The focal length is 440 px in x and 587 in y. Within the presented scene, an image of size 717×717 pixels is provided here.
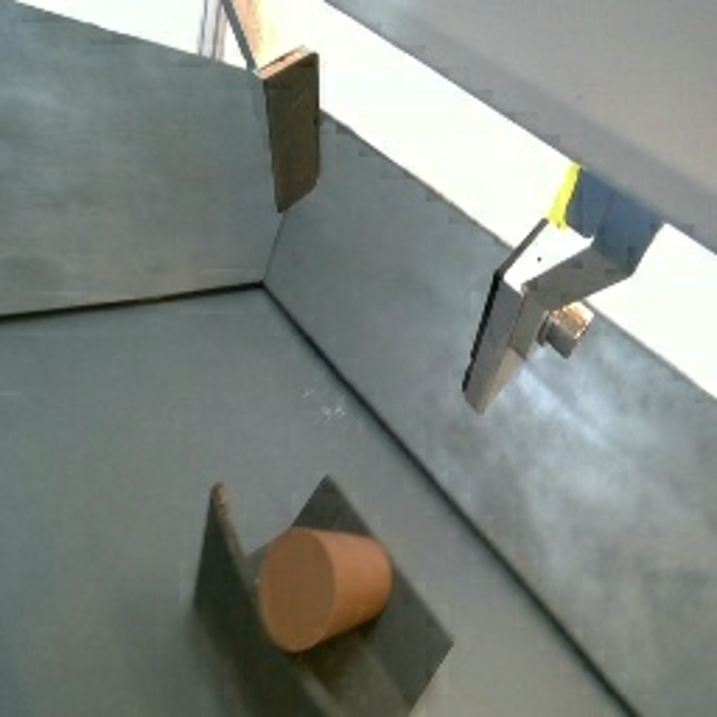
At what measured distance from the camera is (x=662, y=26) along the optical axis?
0.060 metres

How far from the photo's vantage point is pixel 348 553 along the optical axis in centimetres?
22.2

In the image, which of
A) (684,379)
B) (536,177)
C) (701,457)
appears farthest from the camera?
(536,177)

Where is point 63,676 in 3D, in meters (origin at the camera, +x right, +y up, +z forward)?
(-0.146, -0.120, 0.220)

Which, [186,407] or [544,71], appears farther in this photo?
[186,407]

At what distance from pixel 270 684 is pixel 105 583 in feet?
0.374

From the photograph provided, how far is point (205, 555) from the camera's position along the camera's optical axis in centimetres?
24.7

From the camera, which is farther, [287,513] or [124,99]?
[124,99]

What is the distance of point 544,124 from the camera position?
0.075 m

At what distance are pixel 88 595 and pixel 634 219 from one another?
0.290 meters

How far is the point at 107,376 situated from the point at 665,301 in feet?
1.804

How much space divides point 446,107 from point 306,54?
51.4 centimetres

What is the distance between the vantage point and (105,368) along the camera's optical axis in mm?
370

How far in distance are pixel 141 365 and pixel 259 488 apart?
142 millimetres

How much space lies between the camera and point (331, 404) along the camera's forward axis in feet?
1.465

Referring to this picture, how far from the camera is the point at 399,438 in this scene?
43.1 centimetres

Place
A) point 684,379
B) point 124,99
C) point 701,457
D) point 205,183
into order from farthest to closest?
point 205,183, point 124,99, point 684,379, point 701,457

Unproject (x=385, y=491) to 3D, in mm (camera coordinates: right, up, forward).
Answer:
(31, -87, 390)

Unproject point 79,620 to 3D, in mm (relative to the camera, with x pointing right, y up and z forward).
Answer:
(-149, -107, 239)

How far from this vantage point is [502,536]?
1.237 feet

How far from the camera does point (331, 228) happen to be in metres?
0.542

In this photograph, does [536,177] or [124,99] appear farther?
[536,177]

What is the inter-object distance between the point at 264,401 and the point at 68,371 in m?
0.162
